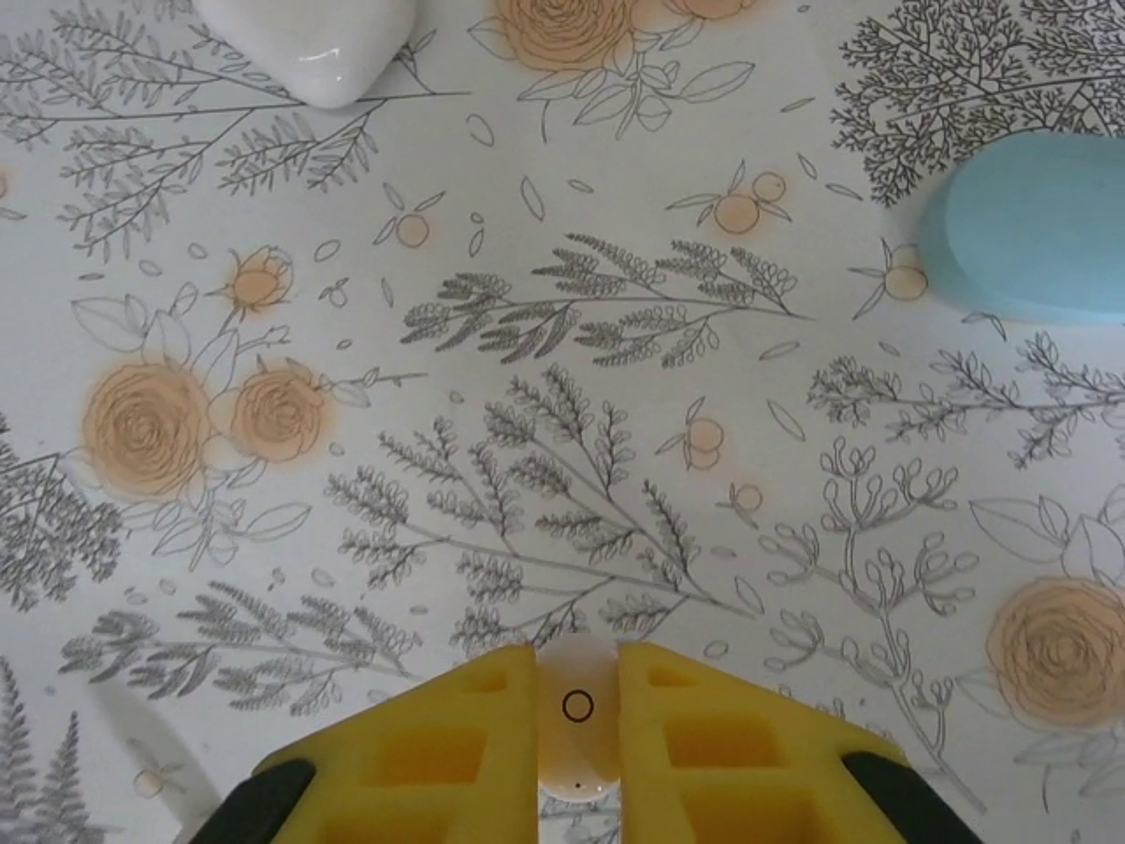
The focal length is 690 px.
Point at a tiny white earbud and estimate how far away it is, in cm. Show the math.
Position in the image: (579, 735)
Endpoints: (578, 635), (578, 800)
Size in pixels = 800 − 635 = 165 px
Real size ≈ 2.2 cm
Depth = focal length × real size ÷ size in pixels = 690 × 2.2 ÷ 165 = 9.2 cm
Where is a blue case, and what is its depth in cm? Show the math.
Position in the image: (1037, 231)
Endpoints: (1021, 134), (1021, 319)
Size in pixels = 319 − 134 = 185 px
Real size ≈ 4.2 cm
Depth = focal length × real size ÷ size in pixels = 690 × 4.2 ÷ 185 = 15.7 cm
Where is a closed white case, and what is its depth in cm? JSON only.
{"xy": [308, 43], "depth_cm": 17.7}
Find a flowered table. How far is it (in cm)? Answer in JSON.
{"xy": [580, 352], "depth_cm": 18.8}
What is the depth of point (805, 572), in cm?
18.2
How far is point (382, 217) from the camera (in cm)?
19.5
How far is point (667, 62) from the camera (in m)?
0.187
